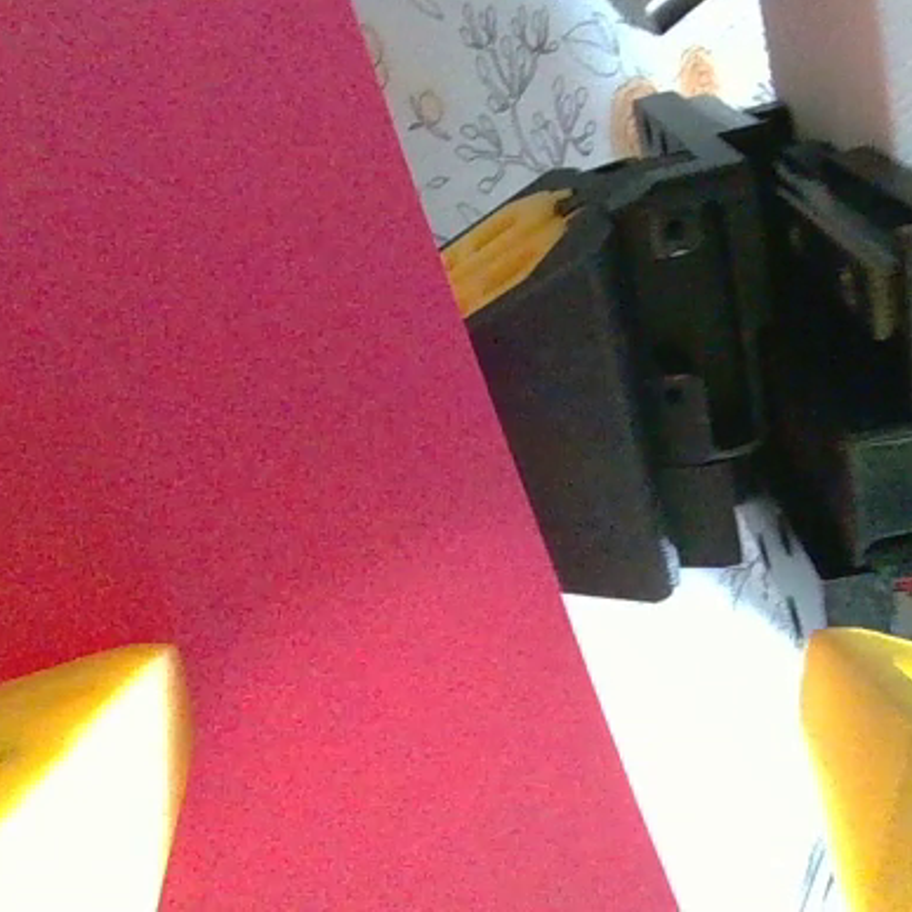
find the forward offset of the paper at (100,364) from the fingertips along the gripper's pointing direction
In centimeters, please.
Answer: In the pointing direction, the distance still to close between the jaws and the paper at (100,364) is 1.0 centimeters.
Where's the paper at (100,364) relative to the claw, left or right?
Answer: To grasp the paper at (100,364), the jaws have to slide left.
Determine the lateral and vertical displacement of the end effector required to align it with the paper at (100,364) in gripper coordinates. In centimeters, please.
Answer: The sideways and vertical offset from the gripper's axis to the paper at (100,364) is 3.8 centimeters to the left and 3.2 centimeters up.
